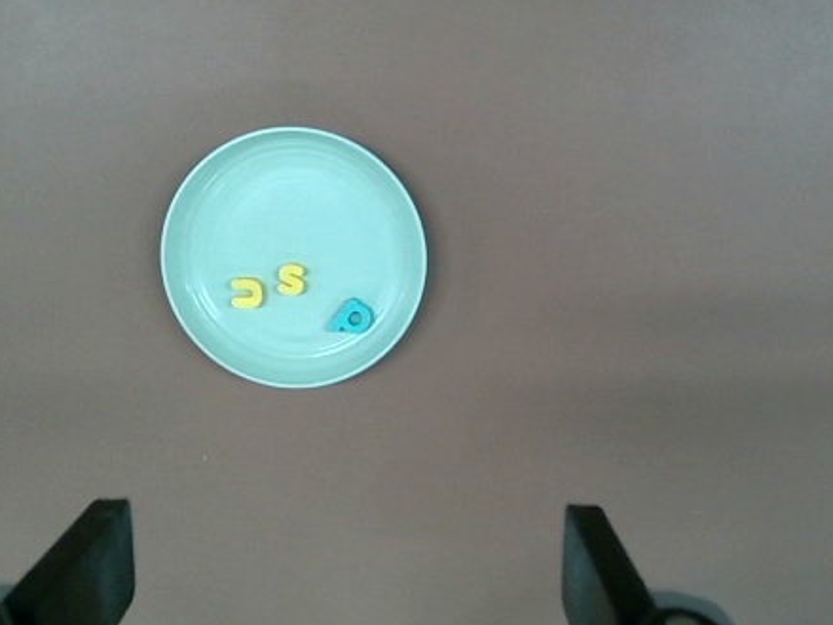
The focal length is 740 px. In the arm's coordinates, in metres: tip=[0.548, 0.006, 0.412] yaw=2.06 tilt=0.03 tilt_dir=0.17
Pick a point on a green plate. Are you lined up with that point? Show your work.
Green plate: at (289, 190)
Where the gripper would land: (388, 257)
Offset right in the picture ~ -0.074 m
Offset up in the picture ~ 0.052 m
Picture right, in the arm's axes = (cos(yaw), sin(yaw)) = (cos(2.06), sin(2.06)) = (-0.470, 0.883)
Picture up, in the arm's axes = (-sin(yaw), cos(yaw)) = (-0.883, -0.470)
Move = offset right * picture right + offset up * picture up = -0.074 * (-0.470, 0.883) + 0.052 * (-0.883, -0.470) = (-0.011, -0.090) m
Target = tip + move = (0.548, 0.006) + (-0.011, -0.090) = (0.537, -0.084) m
Length of the move = sqrt((-0.011)**2 + (-0.090)**2) = 0.091 m
Lined up (within 0.02 m)? 0.091 >= 0.02, so no
